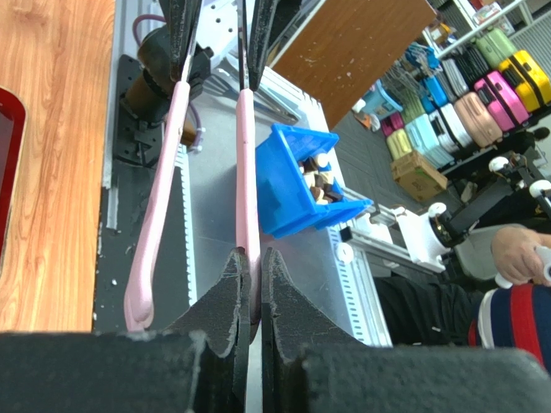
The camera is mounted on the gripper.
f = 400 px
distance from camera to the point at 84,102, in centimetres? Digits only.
51.8
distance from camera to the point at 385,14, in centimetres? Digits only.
242.3
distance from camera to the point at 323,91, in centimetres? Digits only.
273.6
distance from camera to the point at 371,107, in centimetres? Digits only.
400.7
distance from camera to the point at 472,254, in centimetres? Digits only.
277.5
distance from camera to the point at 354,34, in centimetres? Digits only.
245.9
